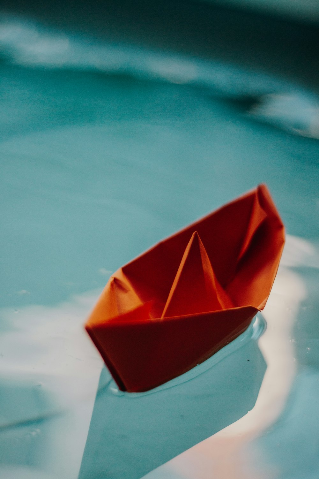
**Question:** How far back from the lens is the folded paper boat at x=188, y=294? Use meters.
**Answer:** It's 0.366 m away.

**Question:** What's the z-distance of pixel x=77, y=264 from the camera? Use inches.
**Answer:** Close to 19.0 in.

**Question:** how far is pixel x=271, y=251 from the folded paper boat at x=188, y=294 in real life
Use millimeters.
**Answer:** My estimate is 63 mm.

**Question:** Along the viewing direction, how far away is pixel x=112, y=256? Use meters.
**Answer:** Maybe 0.493 m.

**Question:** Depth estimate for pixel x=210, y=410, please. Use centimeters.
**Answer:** That's 37.1 cm.

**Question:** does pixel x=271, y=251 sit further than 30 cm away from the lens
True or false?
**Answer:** True

